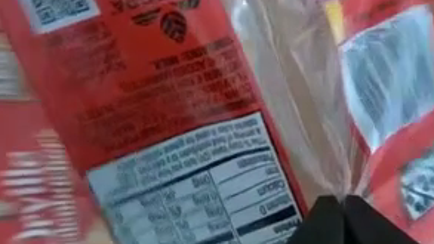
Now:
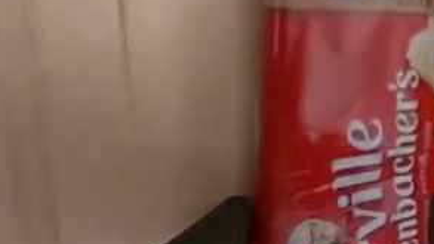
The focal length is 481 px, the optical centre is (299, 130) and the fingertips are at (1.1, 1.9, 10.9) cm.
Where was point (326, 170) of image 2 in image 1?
out of view
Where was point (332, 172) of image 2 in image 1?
out of view
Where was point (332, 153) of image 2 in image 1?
out of view
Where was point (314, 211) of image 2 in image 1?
out of view
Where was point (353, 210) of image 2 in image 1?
[18, 198]
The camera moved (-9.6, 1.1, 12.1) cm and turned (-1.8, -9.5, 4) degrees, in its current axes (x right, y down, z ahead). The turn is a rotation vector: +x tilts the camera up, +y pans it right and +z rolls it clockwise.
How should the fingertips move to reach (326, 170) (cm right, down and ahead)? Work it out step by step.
Same point in image 1: out of view, so can't triangulate
Depth ≈ 10.4 cm
Right of the camera = (x - centre x) · depth / focal length = (326 - 299) · 10.4 / 481 = 0.6 cm
Down from the camera = (y - centre y) · depth / focal length = (170 - 130) · 10.4 / 481 = 0.9 cm
Offset = (right, down, depth) - fingertips = (0.6, 0.9, 10.4) - (1.1, 1.9, 10.9) = (-0.5, -1.0, -0.5) cm
Between the fingers? maybe
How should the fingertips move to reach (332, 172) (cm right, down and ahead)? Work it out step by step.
Same point in image 1: out of view, so can't triangulate
Depth ≈ 10.5 cm
Right of the camera = (x - centre x) · depth / focal length = (332 - 299) · 10.5 / 481 = 0.7 cm
Down from the camera = (y - centre y) · depth / focal length = (172 - 130) · 10.5 / 481 = 0.9 cm
Offset = (right, down, depth) - fingertips = (0.7, 0.9, 10.5) - (1.1, 1.9, 10.9) = (-0.4, -1.0, -0.4) cm
Between the fingers? maybe
